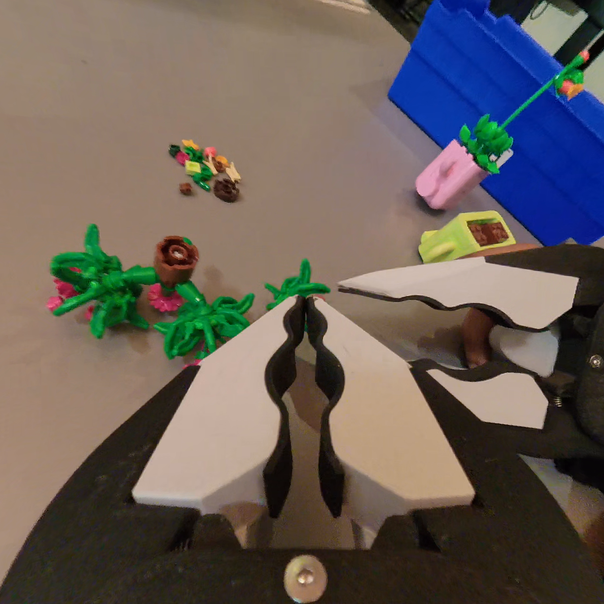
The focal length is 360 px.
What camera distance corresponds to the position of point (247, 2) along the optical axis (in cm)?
41.3

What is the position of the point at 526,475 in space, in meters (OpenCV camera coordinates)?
(0.043, 0.033, 0.065)

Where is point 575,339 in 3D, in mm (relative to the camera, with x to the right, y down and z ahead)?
(124, 17, 159)

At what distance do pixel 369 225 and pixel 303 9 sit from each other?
358 mm

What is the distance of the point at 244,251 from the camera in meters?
0.218

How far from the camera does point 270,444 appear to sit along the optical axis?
7.2cm

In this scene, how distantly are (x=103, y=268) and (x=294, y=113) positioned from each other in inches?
9.79

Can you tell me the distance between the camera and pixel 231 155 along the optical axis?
0.261m

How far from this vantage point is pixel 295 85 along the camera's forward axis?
0.361 m

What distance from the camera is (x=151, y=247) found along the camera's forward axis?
0.191 metres

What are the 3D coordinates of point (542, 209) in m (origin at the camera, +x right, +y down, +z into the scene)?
(0.269, -0.100, 0.406)

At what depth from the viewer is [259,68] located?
0.347 metres

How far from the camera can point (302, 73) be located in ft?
1.255

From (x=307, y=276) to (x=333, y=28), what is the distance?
17.90 inches

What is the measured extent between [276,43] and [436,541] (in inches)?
17.77

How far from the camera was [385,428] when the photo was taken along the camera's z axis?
75 mm

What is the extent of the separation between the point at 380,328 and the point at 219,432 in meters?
0.171
